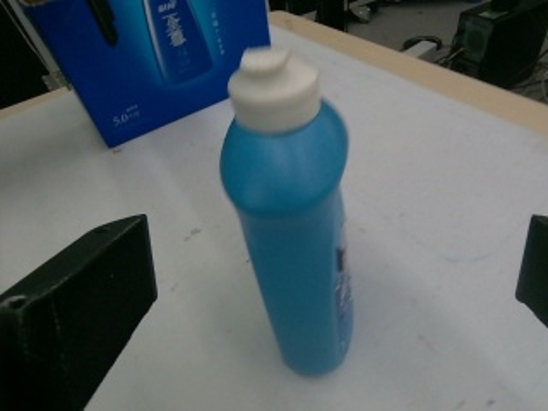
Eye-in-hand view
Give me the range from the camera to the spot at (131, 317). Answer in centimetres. I'd estimate 8.5 centimetres.
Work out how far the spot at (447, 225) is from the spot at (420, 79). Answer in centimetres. Estimated: 27.7 centimetres.
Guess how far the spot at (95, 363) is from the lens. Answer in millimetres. 73 millimetres.
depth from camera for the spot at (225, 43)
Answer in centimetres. Close to 46.8 centimetres.
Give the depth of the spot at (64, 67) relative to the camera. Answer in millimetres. Depth: 399 millimetres.
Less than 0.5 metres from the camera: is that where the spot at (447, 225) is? Yes.
